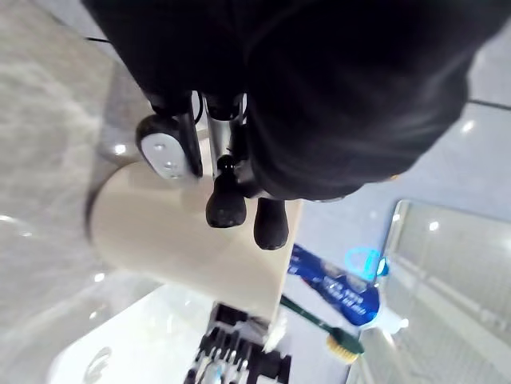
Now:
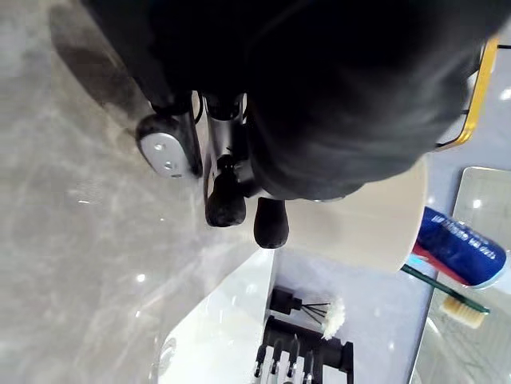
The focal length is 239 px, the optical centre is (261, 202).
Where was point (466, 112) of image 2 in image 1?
hidden
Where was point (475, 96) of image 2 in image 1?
hidden
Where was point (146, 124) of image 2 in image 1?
on the gripper
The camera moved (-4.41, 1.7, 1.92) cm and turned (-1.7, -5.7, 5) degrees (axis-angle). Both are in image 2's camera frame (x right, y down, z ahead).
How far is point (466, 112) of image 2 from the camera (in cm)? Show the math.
Same point in image 1: hidden, so can't triangulate
Estimated depth ≈ 31.2 cm
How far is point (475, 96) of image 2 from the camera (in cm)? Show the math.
Same point in image 1: hidden, so can't triangulate
Estimated depth ≈ 30.2 cm
